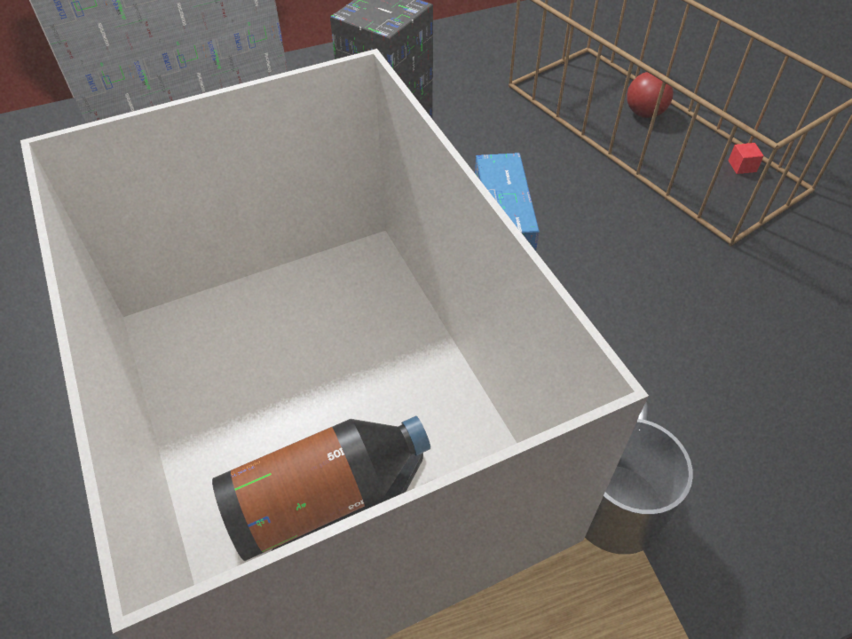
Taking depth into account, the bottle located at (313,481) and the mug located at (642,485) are 27.8 cm apart.
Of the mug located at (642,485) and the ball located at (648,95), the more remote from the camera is the ball.
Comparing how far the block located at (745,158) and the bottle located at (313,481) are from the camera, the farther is the block.
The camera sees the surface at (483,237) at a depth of 53.9 cm.
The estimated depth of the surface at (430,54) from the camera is 75.3 cm.
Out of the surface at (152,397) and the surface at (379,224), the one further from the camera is the surface at (379,224).
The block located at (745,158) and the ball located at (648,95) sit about 14.3 cm from each other.
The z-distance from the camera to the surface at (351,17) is 69.7 cm.
